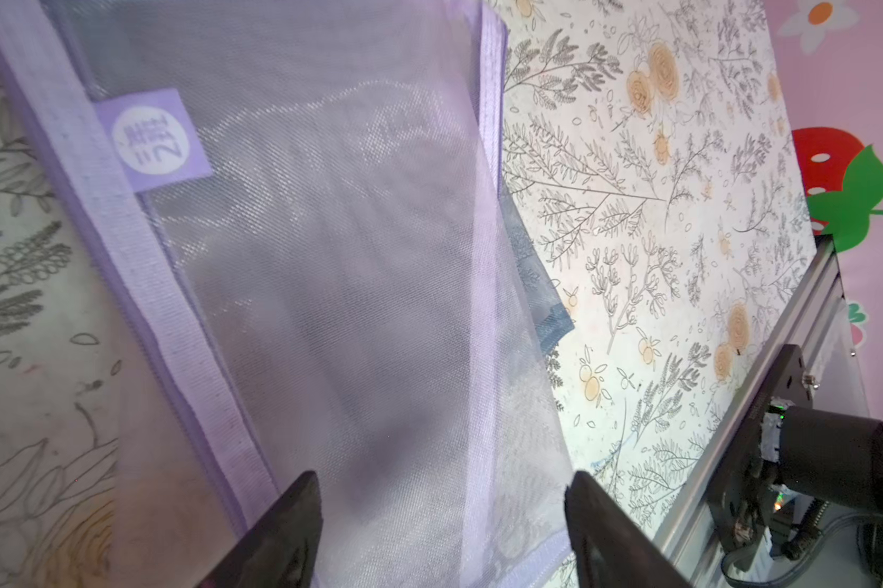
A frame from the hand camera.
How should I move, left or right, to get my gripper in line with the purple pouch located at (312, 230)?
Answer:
left
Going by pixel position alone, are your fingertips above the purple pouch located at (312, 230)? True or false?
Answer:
false
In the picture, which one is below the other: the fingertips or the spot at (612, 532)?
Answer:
the spot at (612, 532)
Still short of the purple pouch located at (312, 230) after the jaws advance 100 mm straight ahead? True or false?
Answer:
false
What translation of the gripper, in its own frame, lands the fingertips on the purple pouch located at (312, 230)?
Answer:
46 mm left / 49 mm up / 52 mm forward
